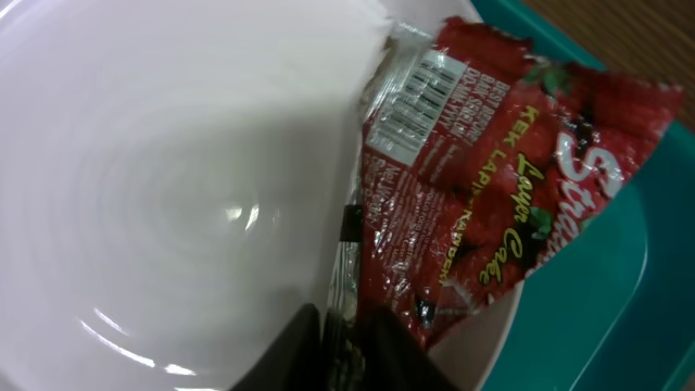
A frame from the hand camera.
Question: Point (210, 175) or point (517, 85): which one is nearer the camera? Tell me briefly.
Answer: Point (517, 85) is closer.

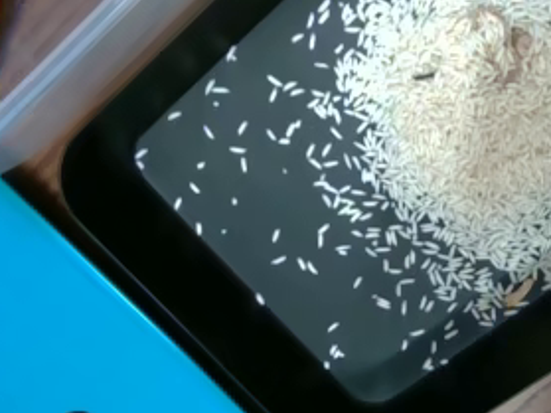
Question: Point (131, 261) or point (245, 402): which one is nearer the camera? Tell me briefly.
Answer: Point (131, 261) is closer.

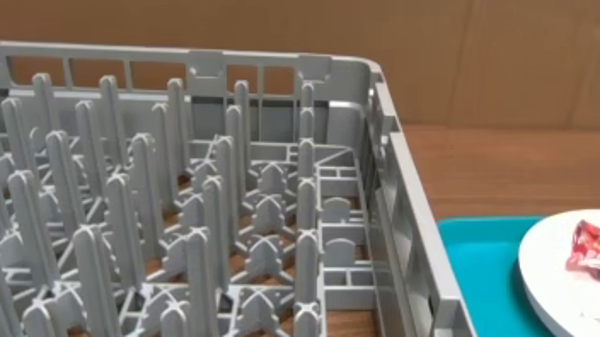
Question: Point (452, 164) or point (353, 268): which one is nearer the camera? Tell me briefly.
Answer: Point (353, 268) is closer.

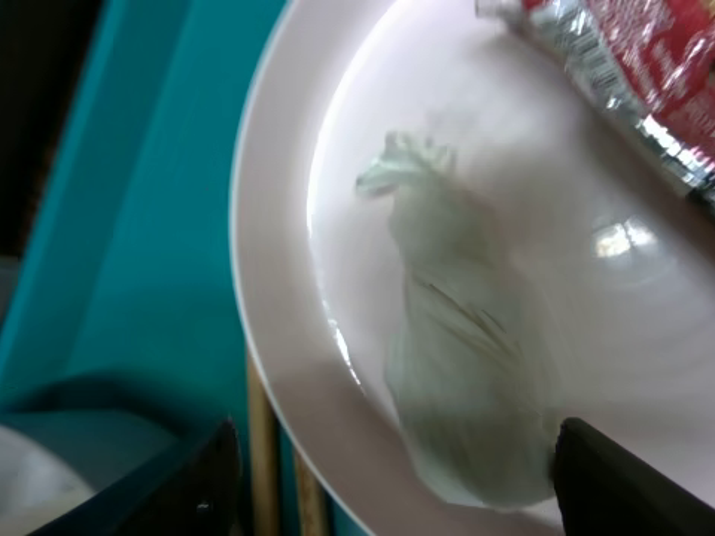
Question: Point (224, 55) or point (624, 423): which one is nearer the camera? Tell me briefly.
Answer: Point (624, 423) is closer.

